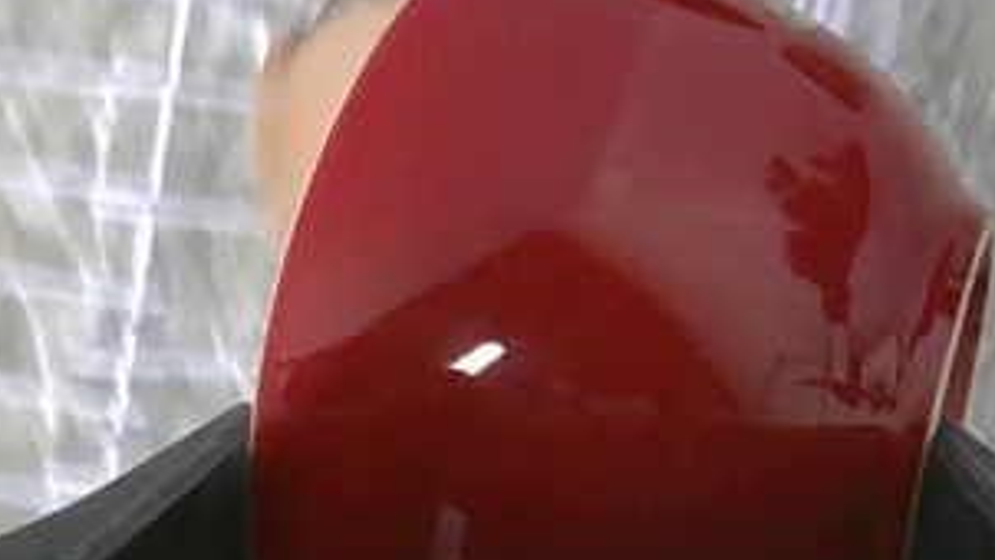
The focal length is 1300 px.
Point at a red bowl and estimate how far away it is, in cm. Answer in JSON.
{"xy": [627, 314], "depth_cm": 12.5}
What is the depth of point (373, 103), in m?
0.13
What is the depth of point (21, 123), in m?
0.39
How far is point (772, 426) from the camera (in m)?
0.13
